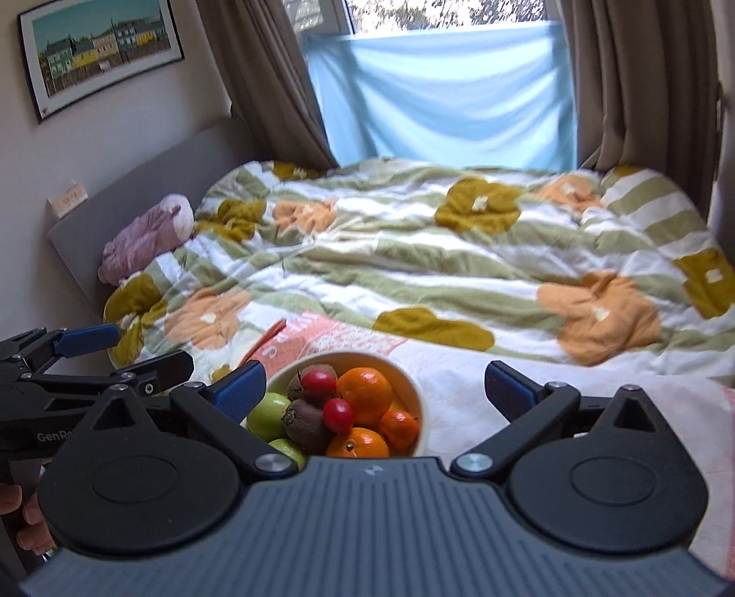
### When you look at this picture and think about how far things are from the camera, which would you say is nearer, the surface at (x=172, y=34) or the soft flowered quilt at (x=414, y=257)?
The soft flowered quilt at (x=414, y=257)

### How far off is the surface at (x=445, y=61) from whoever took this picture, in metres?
~1.181 m

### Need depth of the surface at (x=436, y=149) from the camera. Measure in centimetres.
~143.8 cm

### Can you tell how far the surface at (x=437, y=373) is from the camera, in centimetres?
~37.9 cm

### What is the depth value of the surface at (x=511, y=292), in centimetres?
~67.6 cm

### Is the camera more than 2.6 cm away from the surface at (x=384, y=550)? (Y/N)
Y

